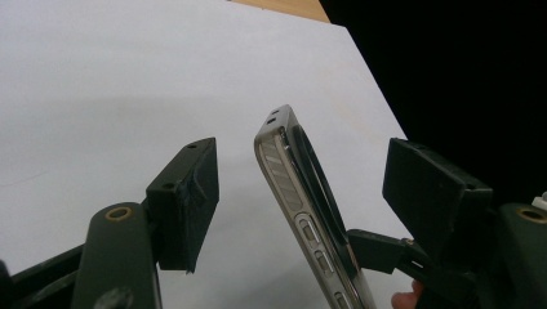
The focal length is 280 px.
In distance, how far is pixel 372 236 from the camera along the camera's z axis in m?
0.18

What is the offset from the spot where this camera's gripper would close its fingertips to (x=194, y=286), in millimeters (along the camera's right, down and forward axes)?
(-61, 83, 68)

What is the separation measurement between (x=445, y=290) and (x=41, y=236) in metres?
0.23

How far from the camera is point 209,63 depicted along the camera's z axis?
0.878 ft

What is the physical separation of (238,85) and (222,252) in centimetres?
16.0

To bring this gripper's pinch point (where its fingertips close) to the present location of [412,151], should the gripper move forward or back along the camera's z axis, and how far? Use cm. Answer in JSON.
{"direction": "back", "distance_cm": 1.9}

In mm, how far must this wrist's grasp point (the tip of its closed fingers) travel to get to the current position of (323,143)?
214

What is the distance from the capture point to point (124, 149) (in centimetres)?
18.9

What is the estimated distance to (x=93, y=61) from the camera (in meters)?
0.20

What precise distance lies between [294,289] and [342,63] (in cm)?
33.2

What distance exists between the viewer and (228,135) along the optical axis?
0.25 metres

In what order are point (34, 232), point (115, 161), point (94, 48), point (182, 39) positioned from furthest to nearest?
point (182, 39) → point (94, 48) → point (115, 161) → point (34, 232)

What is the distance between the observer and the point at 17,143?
0.514ft

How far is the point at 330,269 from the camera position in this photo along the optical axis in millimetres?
95

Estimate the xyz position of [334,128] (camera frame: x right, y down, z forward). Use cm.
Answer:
(7.6, -3.3, 34.5)

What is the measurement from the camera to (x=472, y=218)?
0.07 metres

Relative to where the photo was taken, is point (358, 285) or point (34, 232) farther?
point (34, 232)

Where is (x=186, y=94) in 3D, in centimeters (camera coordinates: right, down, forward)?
(-7.4, -5.1, 23.8)

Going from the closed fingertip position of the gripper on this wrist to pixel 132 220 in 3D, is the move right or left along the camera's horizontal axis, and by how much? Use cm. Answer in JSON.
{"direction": "left", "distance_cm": 4.3}

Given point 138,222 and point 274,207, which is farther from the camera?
point 274,207

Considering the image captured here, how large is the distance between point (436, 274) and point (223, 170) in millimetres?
163

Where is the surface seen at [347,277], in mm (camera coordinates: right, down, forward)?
(26, 43, 98)

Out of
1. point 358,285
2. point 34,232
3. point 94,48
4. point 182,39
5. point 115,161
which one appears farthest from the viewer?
point 182,39

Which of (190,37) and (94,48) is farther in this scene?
(190,37)

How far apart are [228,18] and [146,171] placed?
0.680ft

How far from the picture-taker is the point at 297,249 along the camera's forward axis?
0.784 feet

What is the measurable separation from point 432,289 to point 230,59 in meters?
0.26
